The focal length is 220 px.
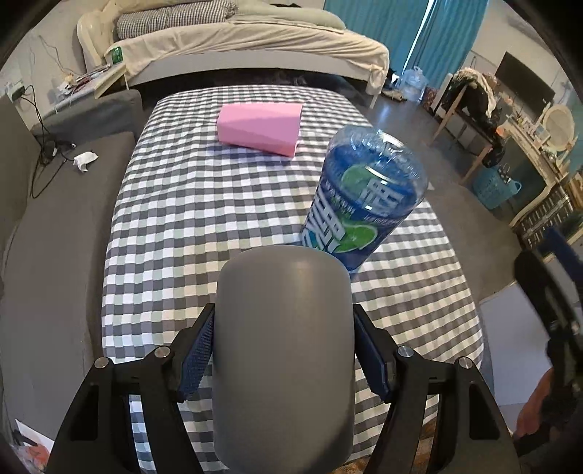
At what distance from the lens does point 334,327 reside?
3.32 inches

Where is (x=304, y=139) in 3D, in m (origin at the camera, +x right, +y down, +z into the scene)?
(0.029, -0.154, 0.286)

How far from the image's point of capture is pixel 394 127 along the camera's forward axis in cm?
141.9

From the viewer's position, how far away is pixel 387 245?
21.9cm

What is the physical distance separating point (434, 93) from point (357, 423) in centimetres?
305.7

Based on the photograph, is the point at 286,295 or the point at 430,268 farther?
the point at 430,268

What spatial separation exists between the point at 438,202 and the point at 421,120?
52.03 inches

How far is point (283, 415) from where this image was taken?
0.07 metres

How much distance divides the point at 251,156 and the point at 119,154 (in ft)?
1.94

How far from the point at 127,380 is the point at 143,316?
11.1cm

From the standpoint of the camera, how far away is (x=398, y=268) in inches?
8.18

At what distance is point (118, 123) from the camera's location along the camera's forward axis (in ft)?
1.79

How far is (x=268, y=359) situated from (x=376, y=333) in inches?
1.87

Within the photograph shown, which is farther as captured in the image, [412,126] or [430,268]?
[412,126]

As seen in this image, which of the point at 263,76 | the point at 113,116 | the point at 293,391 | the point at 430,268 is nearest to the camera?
the point at 293,391

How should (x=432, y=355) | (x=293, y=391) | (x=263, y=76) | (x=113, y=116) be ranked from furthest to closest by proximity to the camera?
(x=263, y=76) > (x=113, y=116) > (x=432, y=355) > (x=293, y=391)

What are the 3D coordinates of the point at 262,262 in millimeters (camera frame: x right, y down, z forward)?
(-9, 5, 92)

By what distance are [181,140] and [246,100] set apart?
0.16m

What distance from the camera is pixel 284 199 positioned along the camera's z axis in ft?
0.75

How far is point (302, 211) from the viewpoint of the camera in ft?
0.74

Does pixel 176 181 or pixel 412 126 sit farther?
pixel 412 126

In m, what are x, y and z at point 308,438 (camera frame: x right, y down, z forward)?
(0.009, 0.070, 0.061)

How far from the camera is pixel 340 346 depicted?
3.23 inches
